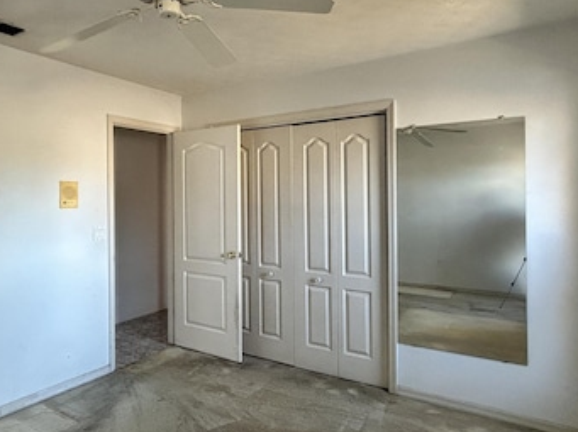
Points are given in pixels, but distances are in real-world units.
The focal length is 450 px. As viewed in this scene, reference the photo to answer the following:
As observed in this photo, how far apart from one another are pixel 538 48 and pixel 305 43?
139 centimetres

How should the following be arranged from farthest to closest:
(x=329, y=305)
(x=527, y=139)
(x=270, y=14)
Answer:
(x=329, y=305)
(x=527, y=139)
(x=270, y=14)

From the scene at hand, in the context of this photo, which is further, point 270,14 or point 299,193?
point 299,193

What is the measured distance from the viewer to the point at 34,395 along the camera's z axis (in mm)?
2978

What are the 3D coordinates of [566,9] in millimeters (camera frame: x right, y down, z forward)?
(1488, -1146, 2683)

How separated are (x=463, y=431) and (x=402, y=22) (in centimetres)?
249

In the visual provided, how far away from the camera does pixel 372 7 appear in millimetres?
2460

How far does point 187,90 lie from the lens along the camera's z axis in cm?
413

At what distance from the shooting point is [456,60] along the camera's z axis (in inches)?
125

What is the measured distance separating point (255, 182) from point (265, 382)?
1.69m

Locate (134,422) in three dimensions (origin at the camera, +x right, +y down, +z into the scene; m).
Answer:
(-1.01, 1.32, 2.80)

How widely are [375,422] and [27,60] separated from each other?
133 inches

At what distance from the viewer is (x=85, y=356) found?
338 centimetres

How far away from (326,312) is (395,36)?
7.01 feet

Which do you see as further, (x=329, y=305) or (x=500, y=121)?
(x=329, y=305)

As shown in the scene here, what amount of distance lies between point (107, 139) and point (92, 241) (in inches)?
33.6

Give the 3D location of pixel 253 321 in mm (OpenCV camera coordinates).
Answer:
(-366, 956, 4136)

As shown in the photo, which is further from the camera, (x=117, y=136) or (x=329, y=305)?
(x=117, y=136)

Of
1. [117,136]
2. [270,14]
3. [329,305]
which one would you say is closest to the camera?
[270,14]

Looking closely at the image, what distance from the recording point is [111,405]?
301 cm

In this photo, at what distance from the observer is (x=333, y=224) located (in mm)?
3699

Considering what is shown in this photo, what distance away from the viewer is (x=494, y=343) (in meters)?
3.19

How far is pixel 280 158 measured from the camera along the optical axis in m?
3.91
